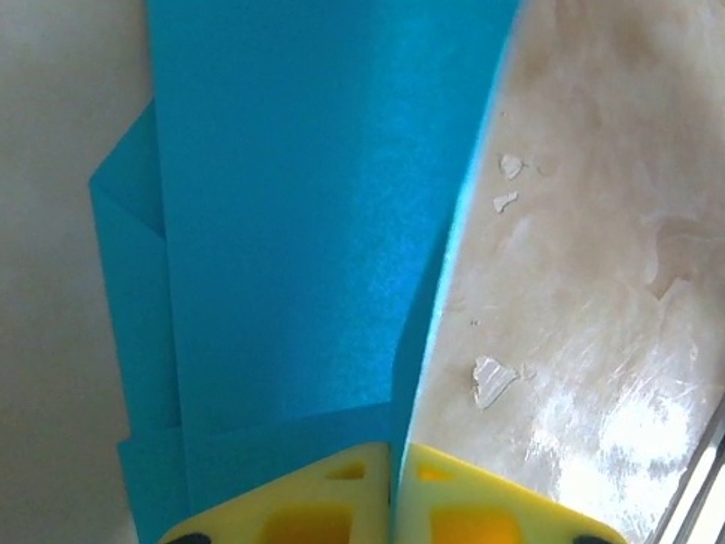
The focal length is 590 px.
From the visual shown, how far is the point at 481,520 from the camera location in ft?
0.23

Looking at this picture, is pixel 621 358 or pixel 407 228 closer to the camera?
pixel 407 228

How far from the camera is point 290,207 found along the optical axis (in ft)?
0.37

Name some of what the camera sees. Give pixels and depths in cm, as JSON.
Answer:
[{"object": "paper", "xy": [336, 166], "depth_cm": 12.0}]

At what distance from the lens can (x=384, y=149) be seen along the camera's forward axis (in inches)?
5.06

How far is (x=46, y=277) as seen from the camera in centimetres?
9.0

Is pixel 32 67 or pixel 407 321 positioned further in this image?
pixel 407 321

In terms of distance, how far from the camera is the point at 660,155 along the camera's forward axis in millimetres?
211

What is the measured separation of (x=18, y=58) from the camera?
0.09 metres

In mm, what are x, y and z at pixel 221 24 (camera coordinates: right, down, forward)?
(-25, -44, 104)

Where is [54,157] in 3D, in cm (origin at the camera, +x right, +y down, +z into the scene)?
(-4.7, -1.8, 9.1)

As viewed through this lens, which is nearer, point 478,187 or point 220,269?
point 220,269

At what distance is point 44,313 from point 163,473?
0.106ft

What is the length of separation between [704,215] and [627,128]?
68 millimetres

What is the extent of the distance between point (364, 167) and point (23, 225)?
65mm

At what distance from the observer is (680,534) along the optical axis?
0.22 metres

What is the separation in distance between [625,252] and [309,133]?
0.13m

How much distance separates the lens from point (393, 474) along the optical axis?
0.255ft
